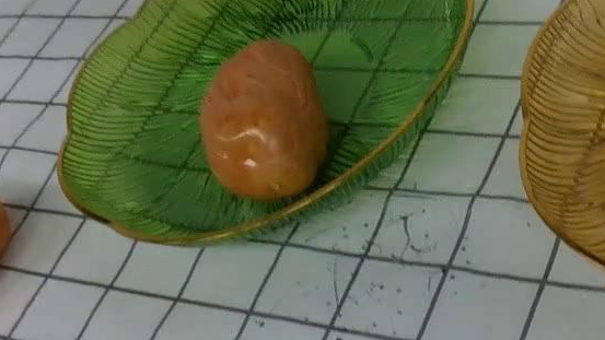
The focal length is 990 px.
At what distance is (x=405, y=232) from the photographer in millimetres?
478

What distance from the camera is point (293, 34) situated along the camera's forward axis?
612 millimetres

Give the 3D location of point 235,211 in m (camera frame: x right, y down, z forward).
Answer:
(-0.035, 0.022, 0.540)

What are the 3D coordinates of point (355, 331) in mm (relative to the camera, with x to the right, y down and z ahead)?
(24, 74, 456)

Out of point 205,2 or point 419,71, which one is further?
point 205,2

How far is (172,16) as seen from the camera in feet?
2.092

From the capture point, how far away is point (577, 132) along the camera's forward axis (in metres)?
0.451

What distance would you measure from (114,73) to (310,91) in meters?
0.163

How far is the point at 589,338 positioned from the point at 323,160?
0.182 m

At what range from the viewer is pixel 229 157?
50.4 cm

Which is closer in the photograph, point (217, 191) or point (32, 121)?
point (217, 191)

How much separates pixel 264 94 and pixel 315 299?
0.105 metres

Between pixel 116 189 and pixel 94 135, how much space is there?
42 mm

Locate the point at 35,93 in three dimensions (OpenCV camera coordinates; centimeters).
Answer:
(-17.3, -5.0, 69.6)

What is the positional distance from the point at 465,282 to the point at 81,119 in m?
0.266

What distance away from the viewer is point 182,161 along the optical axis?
589 mm

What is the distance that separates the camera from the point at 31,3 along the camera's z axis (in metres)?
0.780

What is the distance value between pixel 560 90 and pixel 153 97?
0.899ft

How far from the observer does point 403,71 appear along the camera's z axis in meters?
0.550

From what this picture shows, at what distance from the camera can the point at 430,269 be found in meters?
0.456
